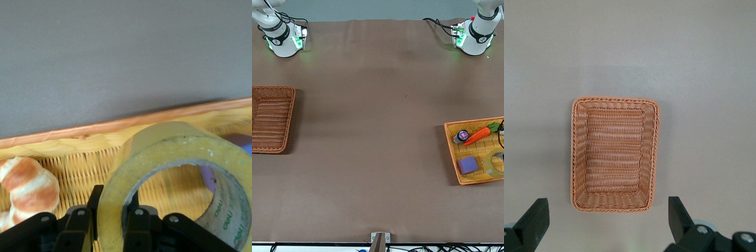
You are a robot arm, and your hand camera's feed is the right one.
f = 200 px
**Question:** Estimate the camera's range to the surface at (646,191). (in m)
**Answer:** approximately 0.634 m

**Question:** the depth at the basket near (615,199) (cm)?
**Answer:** approximately 64.1 cm

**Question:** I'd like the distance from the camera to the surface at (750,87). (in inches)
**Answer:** approximately 25.1 in

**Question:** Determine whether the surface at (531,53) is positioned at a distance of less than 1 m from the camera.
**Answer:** yes

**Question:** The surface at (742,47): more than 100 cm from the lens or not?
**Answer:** no

